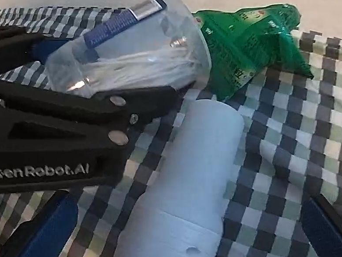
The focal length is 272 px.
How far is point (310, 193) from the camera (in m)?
0.125
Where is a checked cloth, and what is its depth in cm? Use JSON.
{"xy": [322, 106], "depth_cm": 15.0}
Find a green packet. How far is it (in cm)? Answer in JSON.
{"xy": [244, 40], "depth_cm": 14.7}
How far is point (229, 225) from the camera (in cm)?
12.9
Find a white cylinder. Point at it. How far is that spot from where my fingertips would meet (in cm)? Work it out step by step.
Where the fingertips would meet: at (192, 190), depth ≈ 12.9 cm
White cylinder: at (186, 194), depth ≈ 11.1 cm
Ahead = object depth − fingertip depth = 11.1 − 12.9 = -1.8 cm
Right of the fingertips ≈ -0.3 cm
Down from the fingertips ≈ -0.3 cm
Distance = √(ahead² + right² + down²) = √((-1.8)² + (-0.3)² + (-0.3)²) = 1.8 cm
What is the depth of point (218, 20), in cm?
15.8
